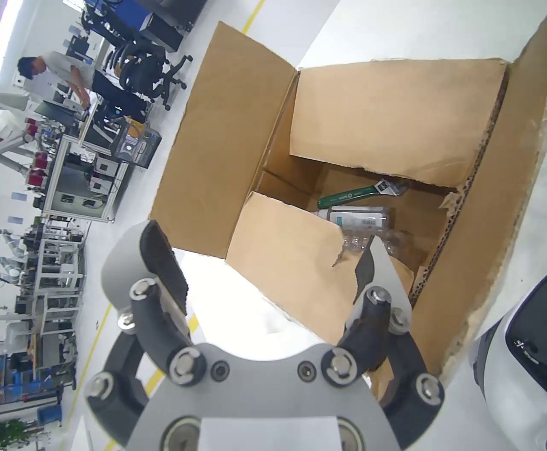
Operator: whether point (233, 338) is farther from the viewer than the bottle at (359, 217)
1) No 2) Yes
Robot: 2) Yes
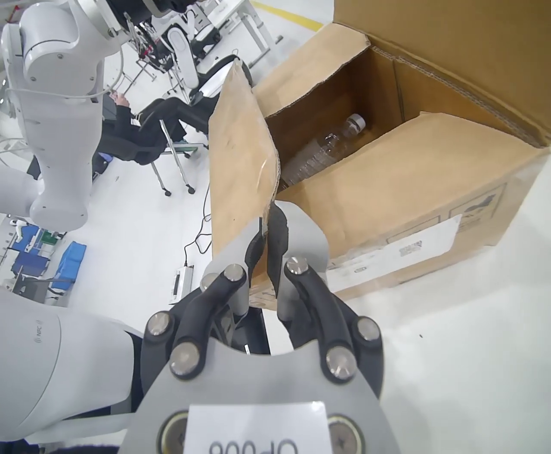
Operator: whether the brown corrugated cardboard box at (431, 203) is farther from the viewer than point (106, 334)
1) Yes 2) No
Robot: 2) No
